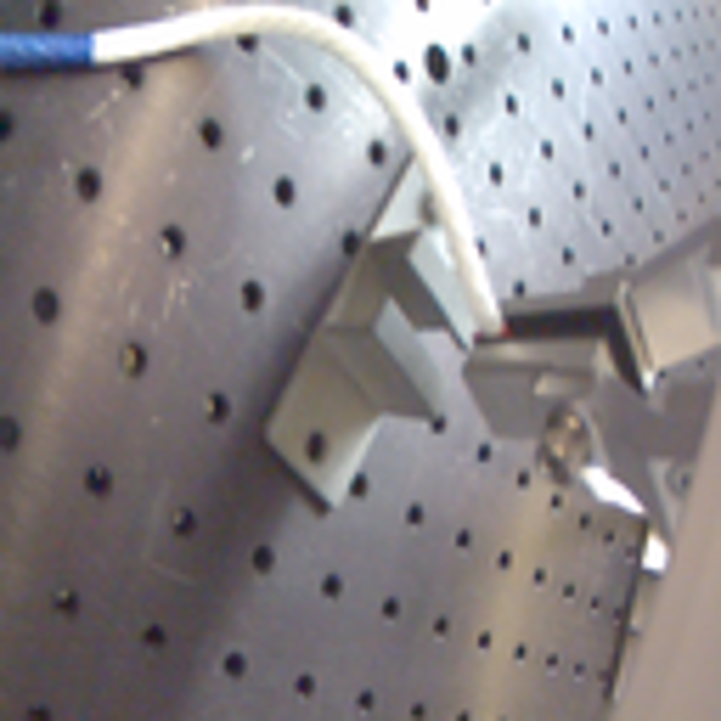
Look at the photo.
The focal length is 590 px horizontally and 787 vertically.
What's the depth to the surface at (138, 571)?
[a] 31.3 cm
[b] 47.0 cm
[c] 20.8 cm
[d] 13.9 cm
d
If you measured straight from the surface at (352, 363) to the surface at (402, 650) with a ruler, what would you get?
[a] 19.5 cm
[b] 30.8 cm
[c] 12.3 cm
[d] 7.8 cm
d
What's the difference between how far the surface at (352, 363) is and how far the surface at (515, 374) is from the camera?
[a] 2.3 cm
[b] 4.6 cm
b
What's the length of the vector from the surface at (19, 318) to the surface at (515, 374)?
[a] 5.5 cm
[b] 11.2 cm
b
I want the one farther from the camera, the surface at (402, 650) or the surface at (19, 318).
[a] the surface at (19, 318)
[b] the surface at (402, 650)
b
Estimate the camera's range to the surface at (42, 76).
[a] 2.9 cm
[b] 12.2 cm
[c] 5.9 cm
b
